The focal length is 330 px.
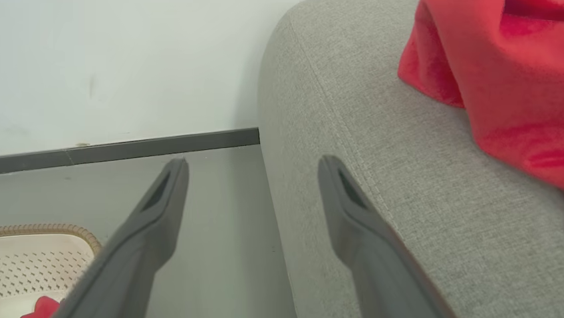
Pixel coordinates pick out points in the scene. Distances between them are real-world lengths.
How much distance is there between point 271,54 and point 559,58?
291 millimetres

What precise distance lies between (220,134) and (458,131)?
474 mm

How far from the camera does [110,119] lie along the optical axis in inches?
21.76

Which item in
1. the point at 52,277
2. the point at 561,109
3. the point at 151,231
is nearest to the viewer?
the point at 151,231

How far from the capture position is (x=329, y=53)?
0.981ft

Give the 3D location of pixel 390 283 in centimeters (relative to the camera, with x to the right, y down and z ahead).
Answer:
(2.1, 2.5, 6.9)

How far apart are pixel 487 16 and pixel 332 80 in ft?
0.46

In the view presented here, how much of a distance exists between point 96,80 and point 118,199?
213mm

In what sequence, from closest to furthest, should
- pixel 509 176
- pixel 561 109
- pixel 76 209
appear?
pixel 561 109
pixel 509 176
pixel 76 209

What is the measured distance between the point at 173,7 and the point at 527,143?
42.4cm

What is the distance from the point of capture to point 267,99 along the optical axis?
396mm

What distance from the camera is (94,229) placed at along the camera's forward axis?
0.52 meters

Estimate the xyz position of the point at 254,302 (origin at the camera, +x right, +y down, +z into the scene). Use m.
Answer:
(-0.039, 0.202, 0.466)

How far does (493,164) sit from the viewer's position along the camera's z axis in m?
0.19

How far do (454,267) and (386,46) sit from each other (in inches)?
7.09

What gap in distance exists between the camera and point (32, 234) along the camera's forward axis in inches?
13.93

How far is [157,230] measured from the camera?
0.255ft

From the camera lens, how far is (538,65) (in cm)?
13.9

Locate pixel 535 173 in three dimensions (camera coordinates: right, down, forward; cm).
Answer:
(12.1, 0.7, 17.3)

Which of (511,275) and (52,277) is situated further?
(52,277)

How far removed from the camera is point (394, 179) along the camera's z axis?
8.16 inches

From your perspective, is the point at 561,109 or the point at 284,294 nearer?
the point at 561,109

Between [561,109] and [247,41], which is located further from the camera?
[247,41]
